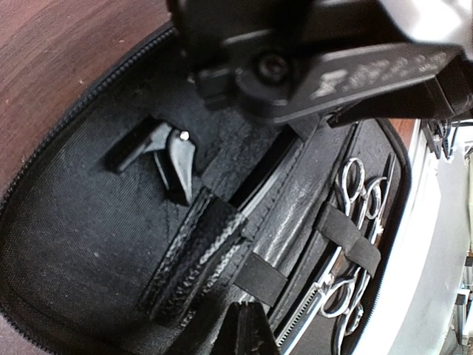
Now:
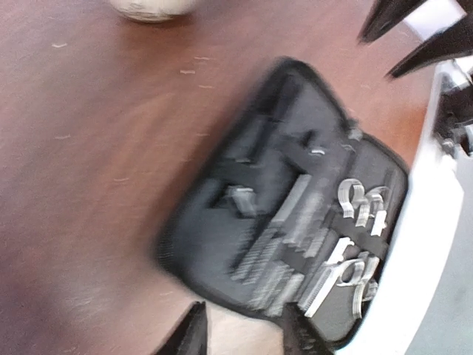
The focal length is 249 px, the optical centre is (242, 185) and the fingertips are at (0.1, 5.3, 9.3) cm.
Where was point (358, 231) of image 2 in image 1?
[352, 238]
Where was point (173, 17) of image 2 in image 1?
out of view
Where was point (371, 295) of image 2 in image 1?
[354, 326]
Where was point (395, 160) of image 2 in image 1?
[395, 146]
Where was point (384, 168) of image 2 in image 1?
[386, 155]
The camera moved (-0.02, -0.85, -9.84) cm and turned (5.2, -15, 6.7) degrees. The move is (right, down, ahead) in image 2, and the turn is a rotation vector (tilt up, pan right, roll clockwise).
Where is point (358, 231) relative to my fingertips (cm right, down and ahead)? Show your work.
Match in image 1: (352, 238)
Lens distortion: significant, but it mostly cancels in the depth
Without the rotation = (352, 238) rotated by (-5.2, 15, -6.7) degrees = (455, 254)
Shift in x = 455 - 358 = 97 px
Pixels from centre = 455 - 242 = 213 px
Depth = (focal length · move right - pixels from centre · move ahead) / shift = (249 · (-0.02) - 213 · (-9.84)) / 97 = (-4.98 - (-2095.92)) / 97 = 2090.94 / 97 = 21.6 cm
Right of the camera ≈ 10.9 cm
Down from the camera ≈ 4.4 cm
Offset = (right, down, depth) - fingertips = (10.9, 4.4, 21.6) - (0.1, 5.3, 9.3) = (10.8, -0.9, 12.3) cm
Between the fingers? no
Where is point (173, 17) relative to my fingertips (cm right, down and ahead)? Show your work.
Match in image 1: out of view, so can't triangulate
Depth by eye ≈ 20.4 cm
Right of the camera ≈ -7.0 cm
Down from the camera ≈ -16.8 cm
Offset = (right, down, depth) - fingertips = (-7.0, -16.8, 20.4) - (0.1, 5.3, 9.3) = (-7.1, -22.1, 11.1) cm
Between the fingers? no
